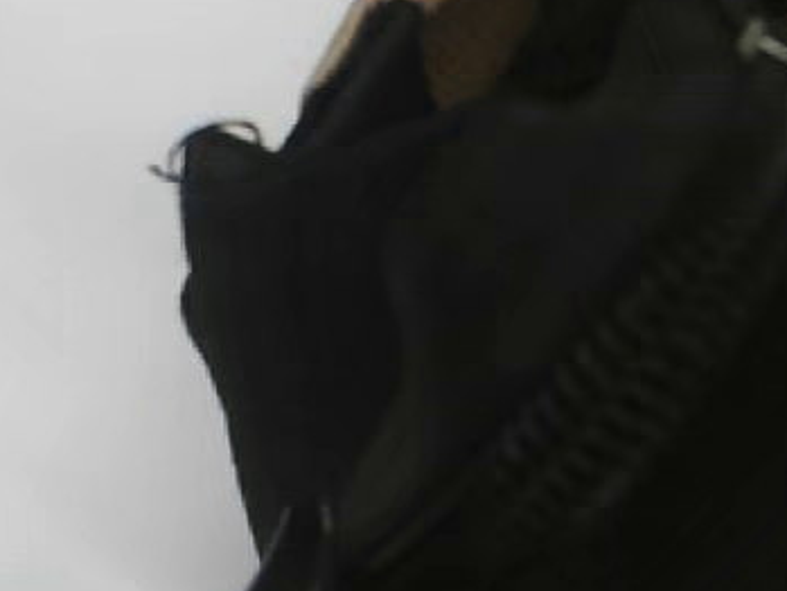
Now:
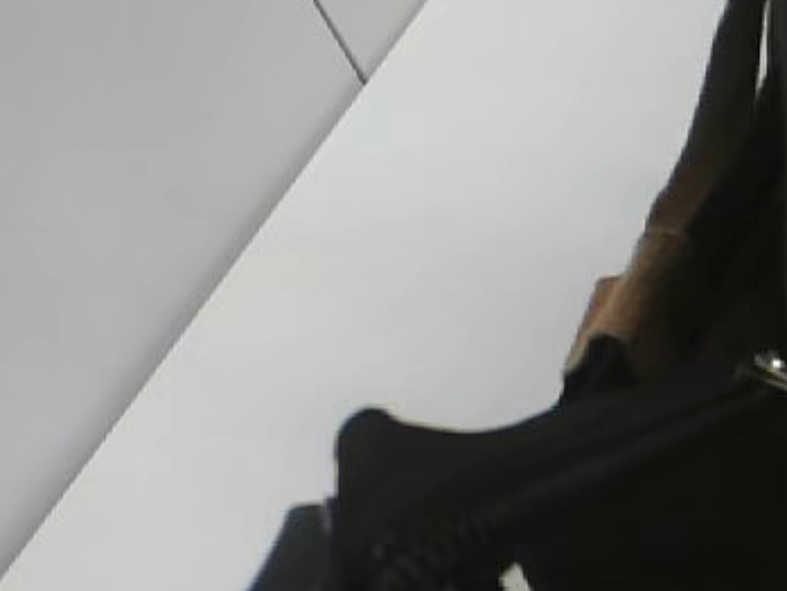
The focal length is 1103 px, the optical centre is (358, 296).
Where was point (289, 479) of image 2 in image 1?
out of view
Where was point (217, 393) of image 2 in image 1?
out of view
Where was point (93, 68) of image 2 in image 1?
out of view
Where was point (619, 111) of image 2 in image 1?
out of view
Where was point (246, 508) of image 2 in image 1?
out of view
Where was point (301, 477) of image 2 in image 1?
out of view
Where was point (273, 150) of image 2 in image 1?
out of view
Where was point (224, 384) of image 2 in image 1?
out of view
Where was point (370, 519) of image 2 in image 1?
on the gripper
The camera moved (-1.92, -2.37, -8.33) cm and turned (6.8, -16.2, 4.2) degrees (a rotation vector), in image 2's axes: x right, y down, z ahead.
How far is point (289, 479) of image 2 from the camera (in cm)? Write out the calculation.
In image 1: out of view, so can't triangulate
Depth by eye ≈ 46.7 cm
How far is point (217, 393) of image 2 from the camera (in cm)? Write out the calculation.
In image 1: out of view, so can't triangulate
Depth by eye ≈ 52.1 cm
